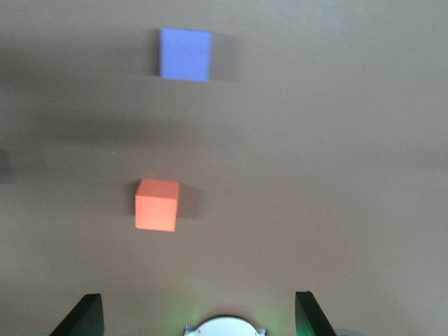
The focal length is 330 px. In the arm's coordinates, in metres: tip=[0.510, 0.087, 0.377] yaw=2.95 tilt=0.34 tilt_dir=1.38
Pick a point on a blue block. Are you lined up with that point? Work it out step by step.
Blue block: at (186, 48)
Spot straight below the gripper: (210, 110)
Error right in the image ≈ -0.027 m
Error up in the image ≈ 0.094 m
Image right, in the arm's axes = (cos(yaw), sin(yaw)) = (cos(2.95), sin(2.95)) = (-0.982, 0.190)
Image up, in the arm's axes = (-sin(yaw), cos(yaw)) = (-0.190, -0.982)
Move = error right × image right + error up × image up = -0.027 × (-0.982, 0.190) + 0.094 × (-0.190, -0.982) = (0.009, -0.097) m
Target = tip + move = (0.510, 0.087) + (0.009, -0.097) = (0.519, -0.010) m
Length of the move = √(0.009² + (-0.097)²) = 0.097 m
Lined up (within 0.02 m)? 0.097 ≥ 0.02, so no
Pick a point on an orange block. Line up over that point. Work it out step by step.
Orange block: at (155, 212)
Spot straight below the gripper: (210, 110)
Error right in the image ≈ -0.088 m
Error up in the image ≈ -0.144 m
Image right, in the arm's axes = (cos(yaw), sin(yaw)) = (cos(2.95), sin(2.95)) = (-0.982, 0.190)
Image up, in the arm's axes = (-sin(yaw), cos(yaw)) = (-0.190, -0.982)
Move = error right × image right + error up × image up = -0.088 × (-0.982, 0.190) + (-0.144) × (-0.190, -0.982) = (0.114, 0.125) m
Target = tip + move = (0.510, 0.087) + (0.114, 0.125) = (0.624, 0.212) m
Length of the move = √(0.114² + 0.125²) = 0.169 m
Lined up before moving (within 0.02 m)? 0.169 ≥ 0.02, so no
